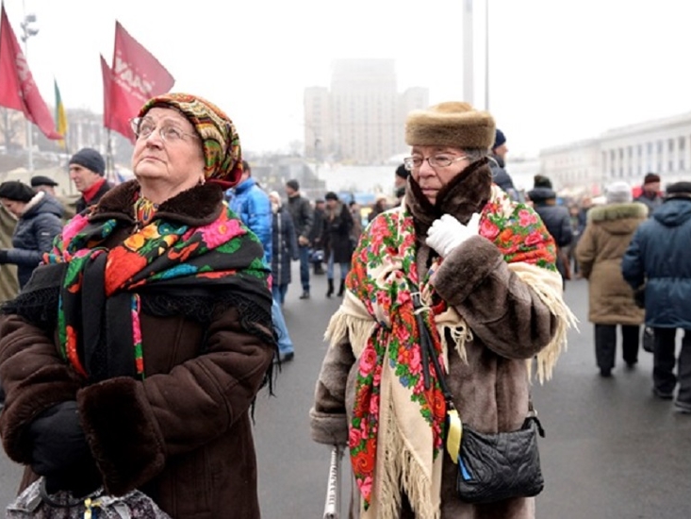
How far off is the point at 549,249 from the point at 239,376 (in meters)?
1.14

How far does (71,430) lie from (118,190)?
2.39ft

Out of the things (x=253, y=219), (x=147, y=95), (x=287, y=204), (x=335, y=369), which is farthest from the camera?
(x=287, y=204)

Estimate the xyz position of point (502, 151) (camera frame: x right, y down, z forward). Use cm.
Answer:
(118, -81, 543)

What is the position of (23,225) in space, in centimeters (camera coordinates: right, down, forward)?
(-254, -27, 566)

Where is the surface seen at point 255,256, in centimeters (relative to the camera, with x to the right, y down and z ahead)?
(-25, -1, 202)

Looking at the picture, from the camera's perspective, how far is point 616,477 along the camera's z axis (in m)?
4.27

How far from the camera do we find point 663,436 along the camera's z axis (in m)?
4.98

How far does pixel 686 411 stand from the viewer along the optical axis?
5.48 meters

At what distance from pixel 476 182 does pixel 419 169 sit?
0.66 feet

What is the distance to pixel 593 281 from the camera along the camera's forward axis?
6743 millimetres

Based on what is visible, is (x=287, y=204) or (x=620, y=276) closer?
(x=620, y=276)

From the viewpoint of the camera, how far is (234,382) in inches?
73.1

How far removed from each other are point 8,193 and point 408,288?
453cm

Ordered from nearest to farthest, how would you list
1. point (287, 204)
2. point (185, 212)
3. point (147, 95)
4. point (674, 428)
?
point (185, 212) < point (674, 428) < point (147, 95) < point (287, 204)

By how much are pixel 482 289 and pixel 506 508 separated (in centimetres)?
73

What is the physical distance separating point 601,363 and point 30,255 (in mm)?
4982

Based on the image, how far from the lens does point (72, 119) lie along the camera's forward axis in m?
31.7

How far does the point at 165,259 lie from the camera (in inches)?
72.6

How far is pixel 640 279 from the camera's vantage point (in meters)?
5.88

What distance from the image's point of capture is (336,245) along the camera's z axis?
12.5m

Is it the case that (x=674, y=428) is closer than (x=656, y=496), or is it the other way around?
(x=656, y=496)

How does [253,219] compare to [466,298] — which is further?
[253,219]
